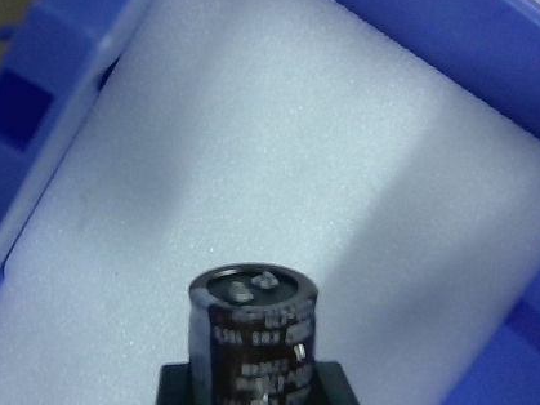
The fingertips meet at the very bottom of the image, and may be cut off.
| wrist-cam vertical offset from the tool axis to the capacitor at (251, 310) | up: 3.4cm |
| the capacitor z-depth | 12.5cm |
